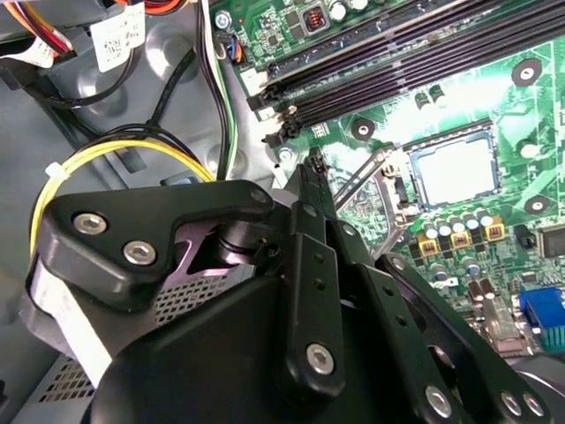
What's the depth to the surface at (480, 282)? 224mm
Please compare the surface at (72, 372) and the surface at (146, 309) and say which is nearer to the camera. the surface at (146, 309)
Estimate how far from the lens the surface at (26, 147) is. 175mm
